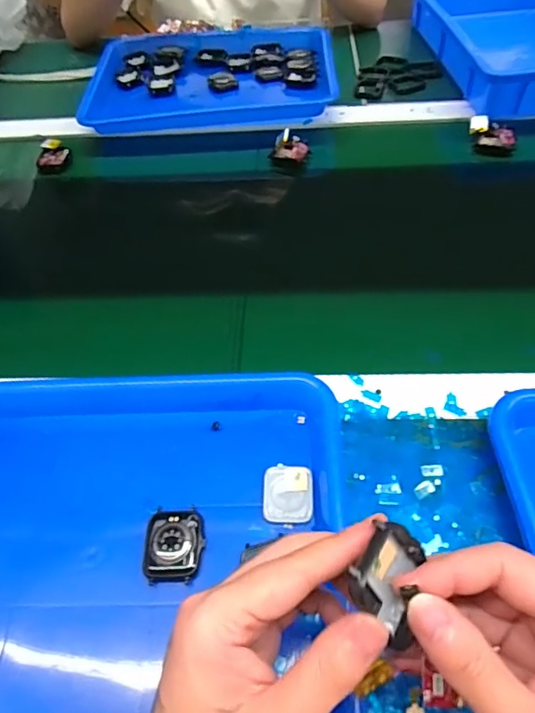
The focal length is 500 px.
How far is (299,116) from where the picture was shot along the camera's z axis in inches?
25.38

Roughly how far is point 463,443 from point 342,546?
0.661 ft

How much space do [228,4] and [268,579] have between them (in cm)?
96.4

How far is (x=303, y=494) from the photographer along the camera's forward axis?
34.6 cm

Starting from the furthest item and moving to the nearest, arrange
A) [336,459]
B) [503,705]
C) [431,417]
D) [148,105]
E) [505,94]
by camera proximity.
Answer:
1. [148,105]
2. [505,94]
3. [431,417]
4. [336,459]
5. [503,705]

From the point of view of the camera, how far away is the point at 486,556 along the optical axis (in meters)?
0.202

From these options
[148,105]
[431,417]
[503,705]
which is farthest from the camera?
[148,105]

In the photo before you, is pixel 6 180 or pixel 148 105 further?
pixel 6 180

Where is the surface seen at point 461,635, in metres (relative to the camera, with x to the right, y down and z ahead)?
(0.074, 0.107, 0.192)

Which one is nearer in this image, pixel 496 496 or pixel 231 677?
pixel 231 677

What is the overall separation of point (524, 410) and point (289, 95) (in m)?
0.524

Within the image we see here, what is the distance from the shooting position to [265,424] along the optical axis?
397 mm

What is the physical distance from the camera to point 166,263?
3.289 feet

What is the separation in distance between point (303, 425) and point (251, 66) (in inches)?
22.11

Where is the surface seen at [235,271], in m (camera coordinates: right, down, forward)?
(-0.070, -0.183, 1.084)

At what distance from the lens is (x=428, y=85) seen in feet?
2.214

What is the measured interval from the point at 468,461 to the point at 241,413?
0.568ft

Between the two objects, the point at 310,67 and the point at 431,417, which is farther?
the point at 310,67

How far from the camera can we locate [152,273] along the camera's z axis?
99.5 cm

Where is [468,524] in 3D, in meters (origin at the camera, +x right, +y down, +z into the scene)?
(0.134, 0.112, 0.335)

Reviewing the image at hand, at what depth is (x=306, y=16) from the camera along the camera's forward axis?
898mm

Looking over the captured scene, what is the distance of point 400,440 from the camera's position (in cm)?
37.2

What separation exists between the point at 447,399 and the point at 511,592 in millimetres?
209
